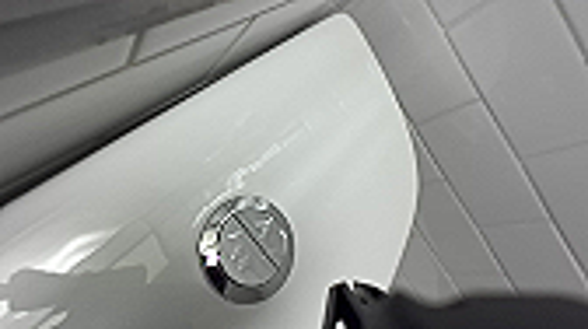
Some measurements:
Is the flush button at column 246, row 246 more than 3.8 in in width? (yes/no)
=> No.
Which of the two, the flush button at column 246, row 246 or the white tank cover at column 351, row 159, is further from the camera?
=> Farther: the white tank cover
